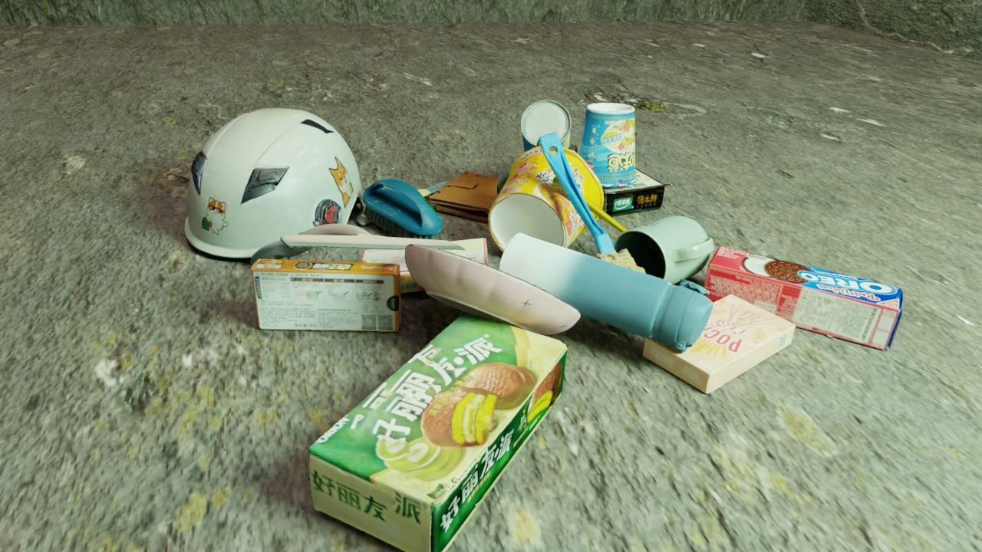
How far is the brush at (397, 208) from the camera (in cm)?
97.3
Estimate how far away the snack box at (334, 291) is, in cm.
75.6
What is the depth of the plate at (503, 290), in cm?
72.6
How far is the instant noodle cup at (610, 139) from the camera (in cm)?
105.9
